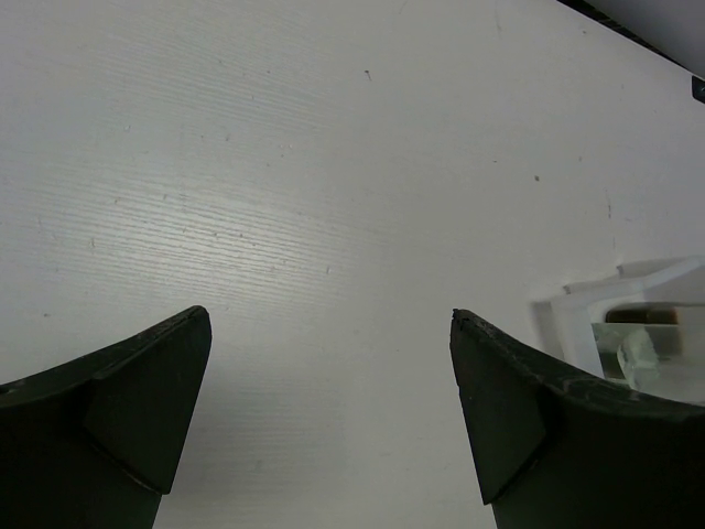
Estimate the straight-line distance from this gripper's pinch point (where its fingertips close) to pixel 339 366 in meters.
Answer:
0.200

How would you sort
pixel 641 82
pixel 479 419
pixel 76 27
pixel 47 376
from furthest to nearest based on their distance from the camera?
pixel 641 82
pixel 76 27
pixel 479 419
pixel 47 376

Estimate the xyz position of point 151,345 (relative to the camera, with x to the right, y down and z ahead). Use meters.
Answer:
(-0.048, 0.019, 0.107)

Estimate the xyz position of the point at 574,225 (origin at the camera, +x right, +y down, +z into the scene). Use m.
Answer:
(0.246, -0.046, 0.459)

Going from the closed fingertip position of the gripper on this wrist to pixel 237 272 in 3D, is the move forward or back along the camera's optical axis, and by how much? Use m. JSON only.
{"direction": "forward", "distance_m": 0.167}

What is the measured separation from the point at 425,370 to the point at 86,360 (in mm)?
310

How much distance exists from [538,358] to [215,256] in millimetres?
257

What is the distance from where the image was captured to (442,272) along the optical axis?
0.387 meters

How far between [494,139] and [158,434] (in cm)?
40.9

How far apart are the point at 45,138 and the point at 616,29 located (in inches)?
26.03

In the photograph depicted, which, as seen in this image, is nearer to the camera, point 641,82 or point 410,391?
point 410,391

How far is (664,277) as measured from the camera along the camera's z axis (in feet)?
1.295

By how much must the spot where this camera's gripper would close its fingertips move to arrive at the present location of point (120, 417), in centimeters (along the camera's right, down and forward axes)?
(-4.3, 1.5, -5.7)

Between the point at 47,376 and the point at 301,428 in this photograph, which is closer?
the point at 47,376

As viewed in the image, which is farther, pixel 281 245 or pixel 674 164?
pixel 674 164

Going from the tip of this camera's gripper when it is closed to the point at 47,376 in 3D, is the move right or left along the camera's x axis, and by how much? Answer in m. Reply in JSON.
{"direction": "left", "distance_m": 0.055}

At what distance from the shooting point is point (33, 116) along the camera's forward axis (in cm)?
27.5

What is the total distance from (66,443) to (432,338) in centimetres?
32.7

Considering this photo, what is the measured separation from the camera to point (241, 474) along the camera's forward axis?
0.304 meters

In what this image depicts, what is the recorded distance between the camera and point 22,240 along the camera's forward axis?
0.875 feet

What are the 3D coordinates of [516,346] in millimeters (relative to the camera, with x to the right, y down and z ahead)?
(41, 19, 104)

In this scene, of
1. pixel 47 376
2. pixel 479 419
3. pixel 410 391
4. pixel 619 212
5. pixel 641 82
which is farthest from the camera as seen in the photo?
pixel 641 82

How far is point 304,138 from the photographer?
0.347 meters

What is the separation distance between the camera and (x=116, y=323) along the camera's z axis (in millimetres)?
283

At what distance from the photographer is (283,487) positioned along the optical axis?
314mm

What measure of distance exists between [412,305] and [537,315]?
0.144m

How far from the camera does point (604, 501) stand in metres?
0.063
